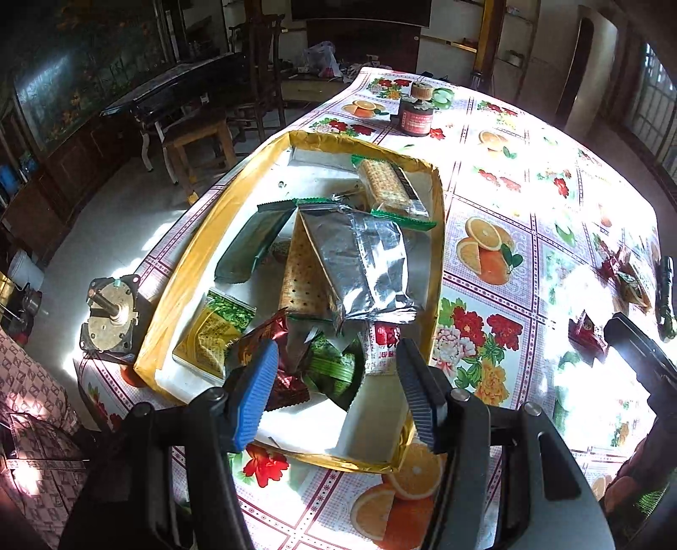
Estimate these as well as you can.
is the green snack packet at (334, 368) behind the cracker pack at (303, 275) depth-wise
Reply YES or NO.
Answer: NO
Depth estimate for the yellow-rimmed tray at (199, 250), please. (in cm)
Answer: Somewhere near 19.0 centimetres.
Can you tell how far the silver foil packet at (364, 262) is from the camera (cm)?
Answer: About 17.4 centimetres from the camera.
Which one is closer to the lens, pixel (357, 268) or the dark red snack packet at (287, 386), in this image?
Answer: The dark red snack packet at (287, 386), I think.
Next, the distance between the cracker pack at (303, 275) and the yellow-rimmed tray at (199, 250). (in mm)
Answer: I get 90 millimetres.
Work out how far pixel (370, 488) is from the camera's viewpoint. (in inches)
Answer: Somewhere near 5.3 inches.
